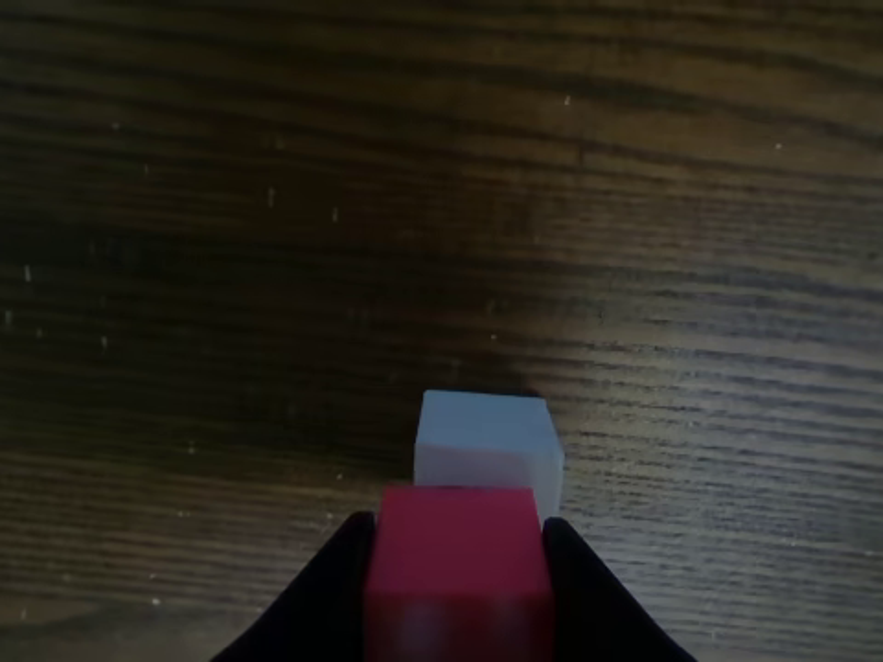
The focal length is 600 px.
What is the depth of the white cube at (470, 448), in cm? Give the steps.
Actual size ≈ 2.5 cm
Edge pixels: (417, 442), (563, 460)
Apparent size = √((563 − 417)² + (460 − 442)²) = 147 px
Distance = focal length × actual size / apparent size = 600 × 2.5 / 147 = 10.2 cm
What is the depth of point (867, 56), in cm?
11.0
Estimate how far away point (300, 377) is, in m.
0.127
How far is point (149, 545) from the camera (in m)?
0.137
